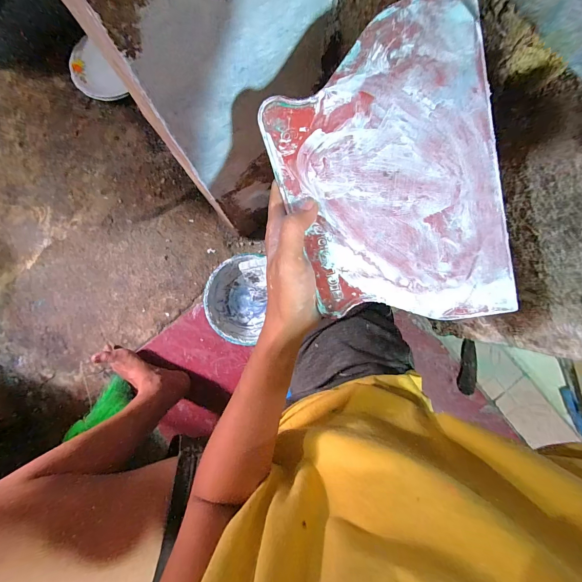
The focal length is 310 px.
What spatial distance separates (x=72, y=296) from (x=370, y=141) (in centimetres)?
81.5

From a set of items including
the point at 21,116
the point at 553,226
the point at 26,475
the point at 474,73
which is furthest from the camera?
the point at 21,116

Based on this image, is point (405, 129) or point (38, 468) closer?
point (405, 129)

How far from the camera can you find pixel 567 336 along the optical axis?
0.394m

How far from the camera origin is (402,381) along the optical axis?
1.477 ft

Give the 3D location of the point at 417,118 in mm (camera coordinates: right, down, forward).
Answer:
(83, -114, 199)

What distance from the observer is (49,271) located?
29.75 inches

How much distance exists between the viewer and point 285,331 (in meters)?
0.251

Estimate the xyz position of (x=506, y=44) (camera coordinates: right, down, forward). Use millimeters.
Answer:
(129, -148, 182)

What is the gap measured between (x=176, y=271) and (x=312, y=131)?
2.024 ft

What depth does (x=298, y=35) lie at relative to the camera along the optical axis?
251 mm

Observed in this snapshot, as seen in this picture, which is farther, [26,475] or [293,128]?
[26,475]

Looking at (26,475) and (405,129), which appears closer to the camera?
(405,129)

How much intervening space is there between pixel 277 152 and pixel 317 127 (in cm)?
3.5

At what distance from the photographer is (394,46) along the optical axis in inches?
7.29

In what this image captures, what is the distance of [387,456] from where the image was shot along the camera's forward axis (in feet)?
0.896

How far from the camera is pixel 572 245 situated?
301mm

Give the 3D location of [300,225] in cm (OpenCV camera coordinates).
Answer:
(0.7, -4.9, 22.4)

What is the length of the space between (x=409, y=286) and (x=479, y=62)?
14.8cm

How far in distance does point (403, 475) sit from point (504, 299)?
0.155 metres

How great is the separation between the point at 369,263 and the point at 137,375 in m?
0.610

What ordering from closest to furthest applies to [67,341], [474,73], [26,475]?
[474,73], [26,475], [67,341]

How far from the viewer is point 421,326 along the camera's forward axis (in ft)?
2.512
